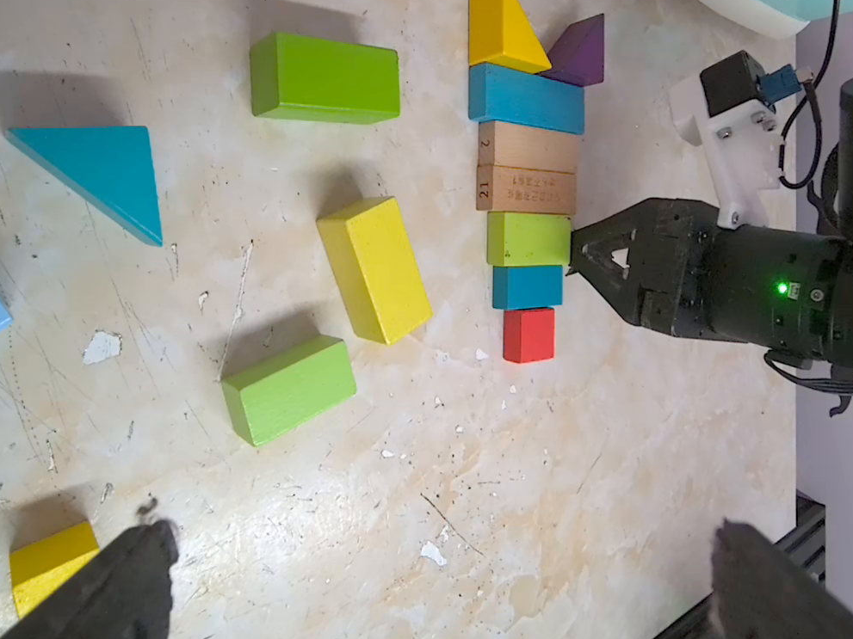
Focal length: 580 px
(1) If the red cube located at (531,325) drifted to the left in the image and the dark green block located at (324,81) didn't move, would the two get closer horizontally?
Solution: yes
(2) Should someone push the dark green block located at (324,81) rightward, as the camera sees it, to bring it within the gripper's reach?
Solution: yes
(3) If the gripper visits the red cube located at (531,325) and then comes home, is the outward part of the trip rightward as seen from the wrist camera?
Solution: yes
